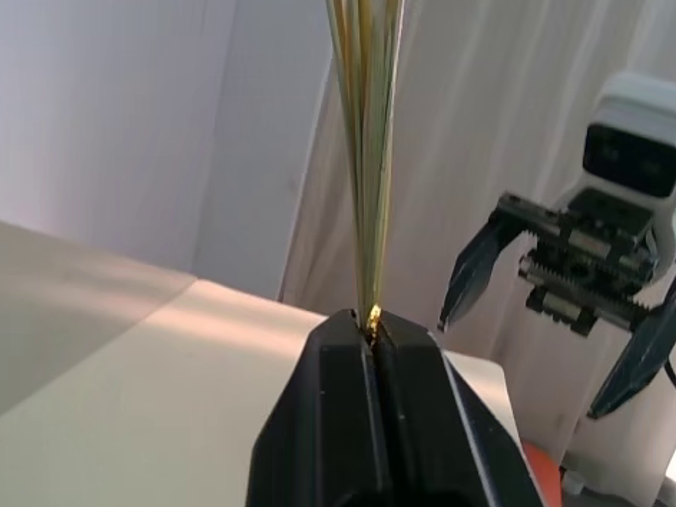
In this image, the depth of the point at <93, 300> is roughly 62.6 cm.
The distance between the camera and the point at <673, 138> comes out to 23.0 cm.
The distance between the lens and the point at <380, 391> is 7.1 cm.
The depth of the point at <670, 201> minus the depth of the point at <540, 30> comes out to -100.5 cm.
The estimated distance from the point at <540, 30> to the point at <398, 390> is 135.7 cm.
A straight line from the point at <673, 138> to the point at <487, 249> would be 8.8 cm long.
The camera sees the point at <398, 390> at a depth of 6.9 cm.
